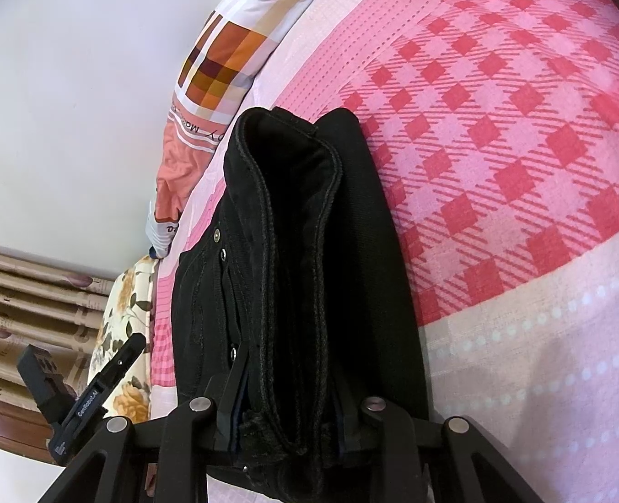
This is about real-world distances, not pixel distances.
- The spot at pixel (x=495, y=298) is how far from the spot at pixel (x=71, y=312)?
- roughly 1.467m
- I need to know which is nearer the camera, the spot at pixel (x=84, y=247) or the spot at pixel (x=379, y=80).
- The spot at pixel (x=379, y=80) is closer to the camera.
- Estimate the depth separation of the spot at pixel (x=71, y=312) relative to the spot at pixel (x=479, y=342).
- Looks like 0.858m.
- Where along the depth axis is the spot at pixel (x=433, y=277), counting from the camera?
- Estimated at 0.099m.
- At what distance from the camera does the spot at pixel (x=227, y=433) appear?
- I'd say 0.065m.
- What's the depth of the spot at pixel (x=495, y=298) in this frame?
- Its depth is about 0.077m.
